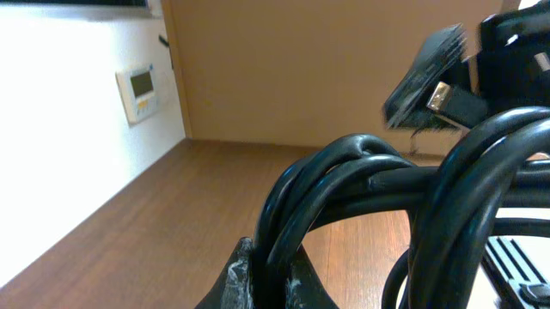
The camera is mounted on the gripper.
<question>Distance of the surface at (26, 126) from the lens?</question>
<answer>0.45 m</answer>
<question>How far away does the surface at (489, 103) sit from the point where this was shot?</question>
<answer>0.18 m</answer>
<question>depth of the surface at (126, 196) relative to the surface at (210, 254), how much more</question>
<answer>0.16 m</answer>
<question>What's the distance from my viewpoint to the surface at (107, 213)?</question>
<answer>0.59 m</answer>
